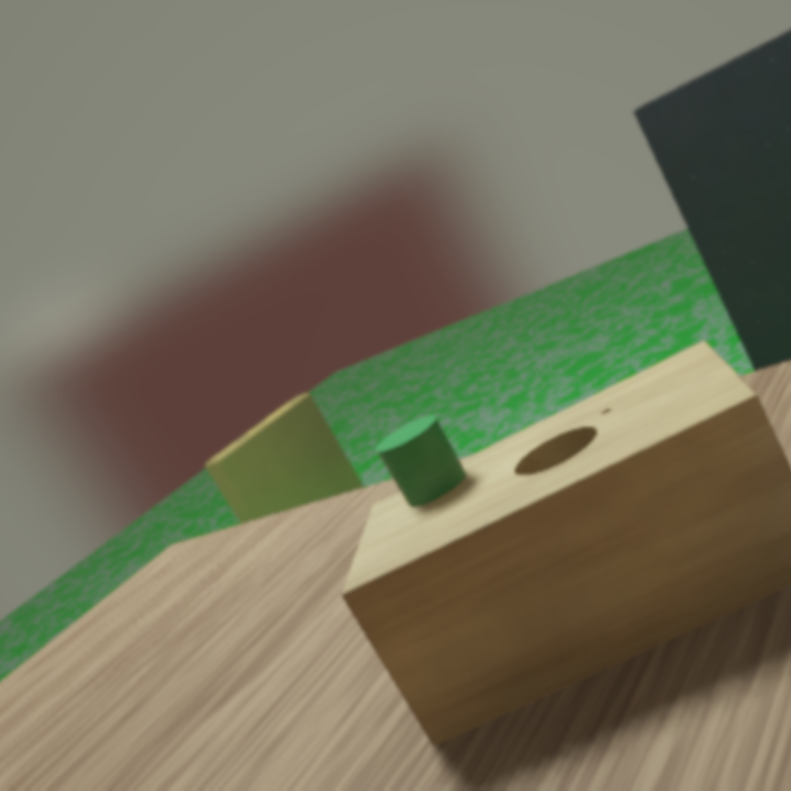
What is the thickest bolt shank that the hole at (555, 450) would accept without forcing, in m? 0.036 metres.
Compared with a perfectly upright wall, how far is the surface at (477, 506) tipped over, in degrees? 90°.
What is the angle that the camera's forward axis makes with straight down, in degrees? 80°.
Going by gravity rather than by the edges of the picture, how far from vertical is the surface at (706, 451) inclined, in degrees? 0°.
